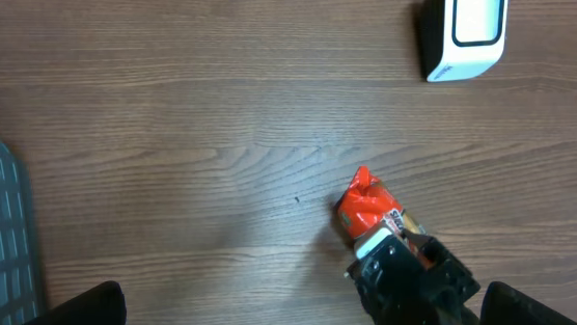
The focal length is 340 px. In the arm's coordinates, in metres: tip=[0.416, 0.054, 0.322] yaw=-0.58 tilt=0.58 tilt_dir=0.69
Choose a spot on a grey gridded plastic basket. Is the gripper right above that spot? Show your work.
Grey gridded plastic basket: pixel (2, 289)
Where the gripper would land: (243, 234)
Offset right in the picture ≈ -0.206 m
Offset up in the picture ≈ -0.040 m
Picture right, in the arm's axes = (cos(yaw), sin(yaw)) = (cos(-0.58), sin(-0.58)) = (0.836, -0.548)
Picture up, in the arm's axes = (-sin(yaw), cos(yaw)) = (0.548, 0.836)
Move = offset right × picture right + offset up × picture up = -0.206 × (0.836, -0.548) + (-0.040) × (0.548, 0.836) = (-0.194, 0.079) m
Goal = tip + move = (0.416, 0.054) + (-0.194, 0.079) = (0.222, 0.133) m
Length of the move = √((-0.194)² + 0.079²) = 0.209 m
Lined up (within 0.02 m)? 0.209 ≥ 0.02, so no
